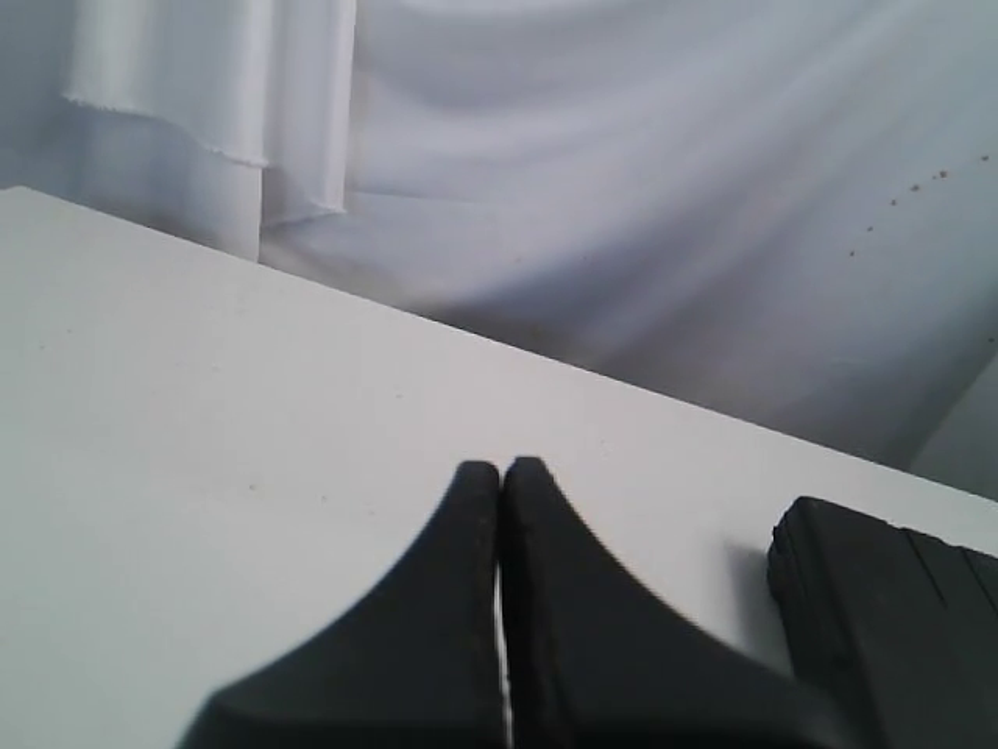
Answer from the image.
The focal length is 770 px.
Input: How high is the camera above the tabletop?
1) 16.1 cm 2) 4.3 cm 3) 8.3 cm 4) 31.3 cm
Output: 4) 31.3 cm
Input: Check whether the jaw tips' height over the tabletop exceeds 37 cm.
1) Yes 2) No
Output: 2) No
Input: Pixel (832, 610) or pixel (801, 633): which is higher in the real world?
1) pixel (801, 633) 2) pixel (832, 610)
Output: 2) pixel (832, 610)
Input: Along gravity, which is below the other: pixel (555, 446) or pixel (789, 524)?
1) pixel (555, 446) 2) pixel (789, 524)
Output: 1) pixel (555, 446)
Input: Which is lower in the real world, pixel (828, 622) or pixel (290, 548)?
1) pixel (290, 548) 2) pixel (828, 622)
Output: 1) pixel (290, 548)
